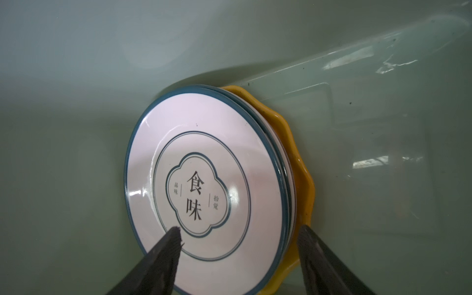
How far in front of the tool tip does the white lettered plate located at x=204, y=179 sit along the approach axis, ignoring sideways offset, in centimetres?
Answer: Approx. 6.1 centimetres.
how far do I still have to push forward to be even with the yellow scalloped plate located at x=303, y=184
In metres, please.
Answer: 0.039 metres more.
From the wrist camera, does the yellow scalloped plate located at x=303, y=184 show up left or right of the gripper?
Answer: Right, as far as I can tell.
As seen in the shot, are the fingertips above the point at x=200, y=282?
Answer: Yes.
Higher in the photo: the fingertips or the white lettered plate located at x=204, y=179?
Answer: In the photo, the white lettered plate located at x=204, y=179 appears higher than the fingertips.
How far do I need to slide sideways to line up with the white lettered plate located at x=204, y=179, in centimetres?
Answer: My estimate is 3.0 centimetres left.
